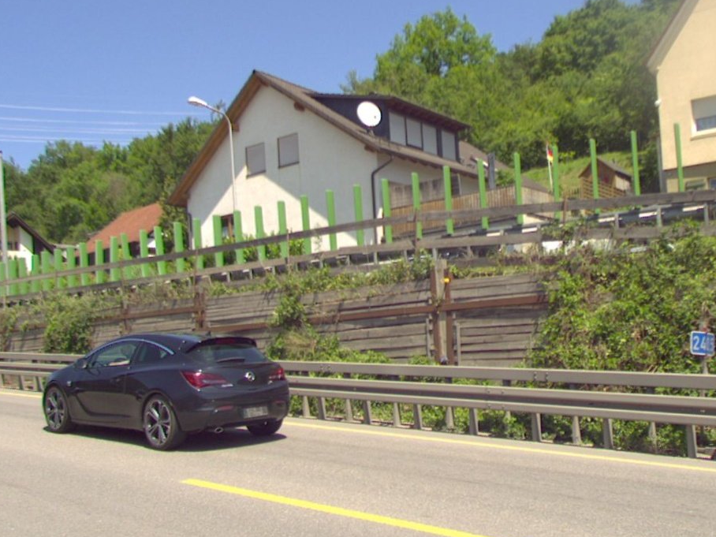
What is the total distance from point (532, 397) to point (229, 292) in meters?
8.22

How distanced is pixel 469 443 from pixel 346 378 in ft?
6.08

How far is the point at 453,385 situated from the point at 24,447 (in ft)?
19.3

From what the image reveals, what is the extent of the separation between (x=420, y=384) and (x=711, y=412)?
517 centimetres

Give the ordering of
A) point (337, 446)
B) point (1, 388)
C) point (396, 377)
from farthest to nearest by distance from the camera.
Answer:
point (1, 388) > point (396, 377) > point (337, 446)

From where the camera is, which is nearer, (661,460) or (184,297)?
(661,460)

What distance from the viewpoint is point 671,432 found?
8.86 metres

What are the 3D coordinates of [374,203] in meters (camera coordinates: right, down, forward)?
(0.67, -2.46, 31.08)

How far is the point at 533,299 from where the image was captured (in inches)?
450

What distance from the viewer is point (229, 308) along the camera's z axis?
16224 mm

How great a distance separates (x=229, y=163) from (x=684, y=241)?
90.0 ft

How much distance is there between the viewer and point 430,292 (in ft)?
41.9

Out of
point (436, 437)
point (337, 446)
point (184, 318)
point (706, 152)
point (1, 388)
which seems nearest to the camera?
point (337, 446)

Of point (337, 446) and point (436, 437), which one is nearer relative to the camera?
point (337, 446)

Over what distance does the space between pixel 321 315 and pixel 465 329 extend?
317 centimetres

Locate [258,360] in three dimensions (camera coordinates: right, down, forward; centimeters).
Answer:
(-111, 101, 880)

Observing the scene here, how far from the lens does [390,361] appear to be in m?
13.1

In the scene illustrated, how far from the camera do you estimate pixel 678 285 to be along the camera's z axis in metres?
10.3

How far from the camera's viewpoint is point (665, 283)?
10.3 metres

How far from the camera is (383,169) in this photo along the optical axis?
3108 centimetres

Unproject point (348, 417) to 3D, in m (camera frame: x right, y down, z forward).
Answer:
(-0.10, 1.70, 9.17)

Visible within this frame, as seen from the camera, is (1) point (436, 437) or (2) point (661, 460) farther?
(1) point (436, 437)

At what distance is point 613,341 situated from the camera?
10.4 meters
